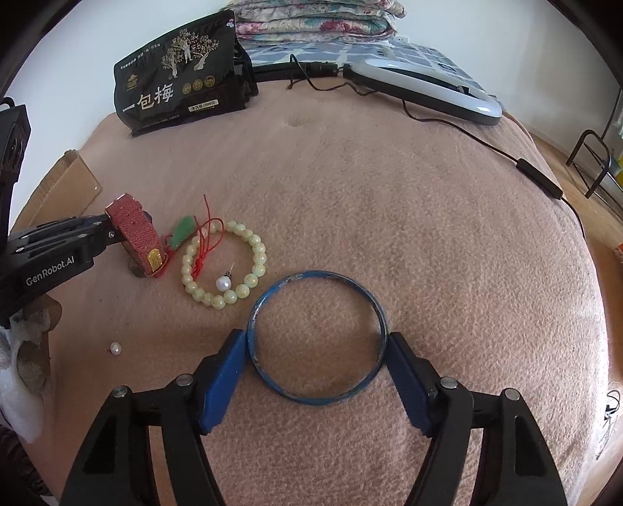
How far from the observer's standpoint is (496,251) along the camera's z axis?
5.24 inches

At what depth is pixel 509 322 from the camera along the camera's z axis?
0.110m

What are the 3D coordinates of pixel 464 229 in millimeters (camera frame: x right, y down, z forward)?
(107, -28, 143)

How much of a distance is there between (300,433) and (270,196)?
0.151 metres

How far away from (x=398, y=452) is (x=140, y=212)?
0.632 feet

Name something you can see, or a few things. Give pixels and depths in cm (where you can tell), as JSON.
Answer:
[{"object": "loose pearl", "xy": [115, 347], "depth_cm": 11.2}, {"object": "pale bead bracelet", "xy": [225, 264]}, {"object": "blue bangle", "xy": [317, 338]}]

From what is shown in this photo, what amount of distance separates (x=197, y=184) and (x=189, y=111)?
17.7cm

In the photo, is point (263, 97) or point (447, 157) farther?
point (263, 97)

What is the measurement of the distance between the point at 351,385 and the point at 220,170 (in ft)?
0.636

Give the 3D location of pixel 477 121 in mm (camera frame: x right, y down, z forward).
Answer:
(216, -193, 212)

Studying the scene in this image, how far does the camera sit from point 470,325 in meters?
0.113

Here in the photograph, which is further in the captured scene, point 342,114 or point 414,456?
point 342,114

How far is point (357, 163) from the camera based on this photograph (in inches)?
7.09

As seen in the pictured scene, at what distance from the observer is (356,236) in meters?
0.144

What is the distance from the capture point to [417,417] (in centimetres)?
6.6

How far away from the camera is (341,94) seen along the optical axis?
26.2cm

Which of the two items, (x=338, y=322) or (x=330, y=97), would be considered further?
(x=330, y=97)

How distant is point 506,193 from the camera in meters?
0.160
